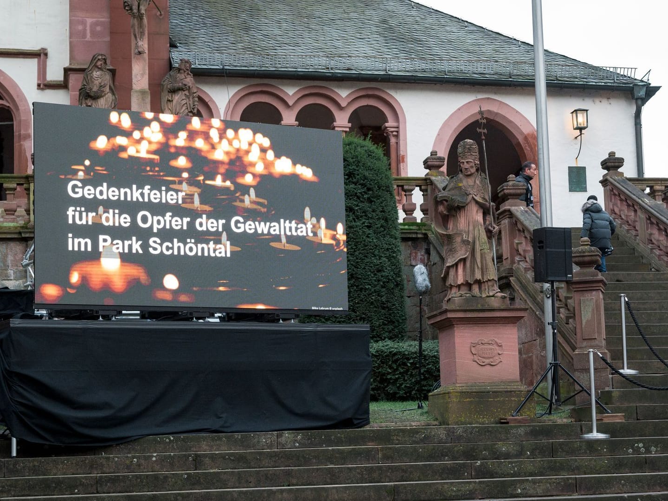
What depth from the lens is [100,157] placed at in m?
13.5

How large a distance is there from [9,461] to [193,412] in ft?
6.92

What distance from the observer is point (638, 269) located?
1961 centimetres

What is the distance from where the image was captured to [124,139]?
1373 centimetres

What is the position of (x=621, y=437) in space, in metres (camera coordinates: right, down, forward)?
(3.24, 2.11, 13.32)

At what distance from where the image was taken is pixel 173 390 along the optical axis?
13.0 m

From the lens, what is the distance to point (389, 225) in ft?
63.3

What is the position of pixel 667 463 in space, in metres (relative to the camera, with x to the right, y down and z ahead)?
(3.53, 2.26, 12.50)

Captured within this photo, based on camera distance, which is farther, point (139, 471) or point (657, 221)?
point (657, 221)

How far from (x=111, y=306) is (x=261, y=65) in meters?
12.2

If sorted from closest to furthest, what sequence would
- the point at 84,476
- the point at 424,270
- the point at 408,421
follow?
1. the point at 84,476
2. the point at 408,421
3. the point at 424,270

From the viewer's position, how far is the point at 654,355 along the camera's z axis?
50.9 ft

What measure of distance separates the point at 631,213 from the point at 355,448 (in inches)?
388

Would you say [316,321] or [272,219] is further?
[316,321]

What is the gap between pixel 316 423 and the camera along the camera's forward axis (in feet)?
44.0

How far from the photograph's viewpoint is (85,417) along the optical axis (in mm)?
12396

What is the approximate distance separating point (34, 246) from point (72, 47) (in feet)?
34.6

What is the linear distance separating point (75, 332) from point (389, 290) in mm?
7066

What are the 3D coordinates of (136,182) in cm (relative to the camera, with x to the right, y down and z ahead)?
(-227, -79, 1369)

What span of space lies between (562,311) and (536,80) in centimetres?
341

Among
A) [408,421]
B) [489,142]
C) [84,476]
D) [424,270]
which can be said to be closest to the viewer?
[84,476]

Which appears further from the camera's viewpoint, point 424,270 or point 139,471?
point 424,270

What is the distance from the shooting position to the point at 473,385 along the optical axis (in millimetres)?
13870
